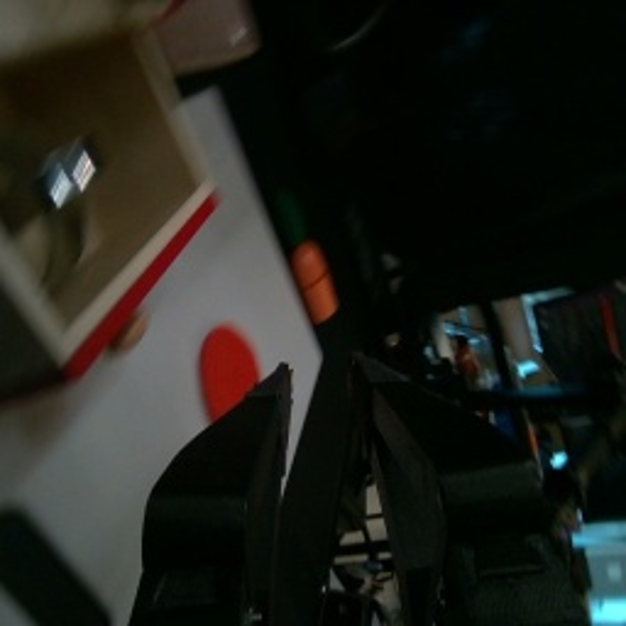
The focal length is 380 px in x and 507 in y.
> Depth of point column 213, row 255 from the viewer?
approx. 13.2in
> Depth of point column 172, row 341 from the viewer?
approx. 10.9in
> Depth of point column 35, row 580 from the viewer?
approx. 7.1in
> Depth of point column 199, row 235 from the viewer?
approx. 12.8in
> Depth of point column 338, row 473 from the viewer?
approx. 18.8in
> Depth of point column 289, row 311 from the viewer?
approx. 17.2in
